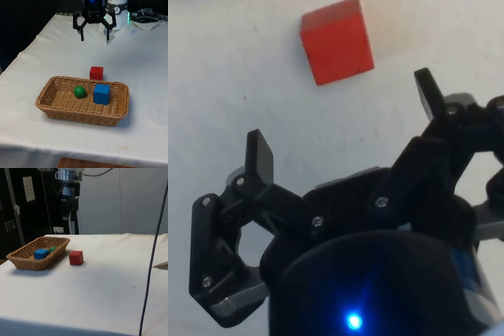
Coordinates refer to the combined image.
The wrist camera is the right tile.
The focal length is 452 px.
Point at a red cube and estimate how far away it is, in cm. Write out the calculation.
Pixel: (337, 40)
Opposite edges: (325, 6), (348, 77)
Size in the image = √((348 − 325)² + (77 − 6)²) = 75 px
Real size ≈ 6.4 cm
Depth = focal length × real size ÷ size in the image = 452 × 6.4 ÷ 75 = 38.6 cm
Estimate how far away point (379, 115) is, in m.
0.446
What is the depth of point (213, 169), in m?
0.503
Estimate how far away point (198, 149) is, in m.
0.489
